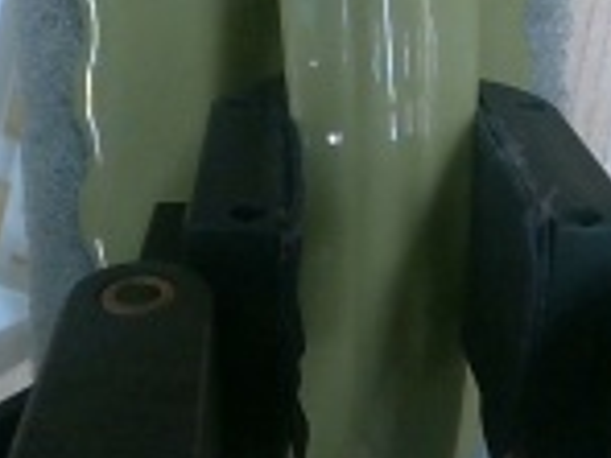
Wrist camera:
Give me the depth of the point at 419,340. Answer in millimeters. Its depth is about 98 millimeters.
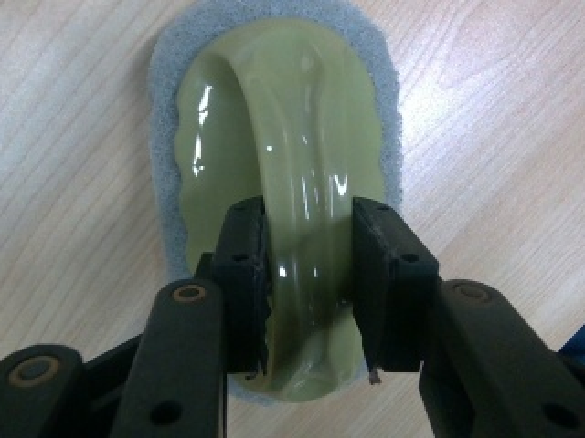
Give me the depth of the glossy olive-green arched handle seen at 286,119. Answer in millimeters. Its depth is about 90 millimeters.
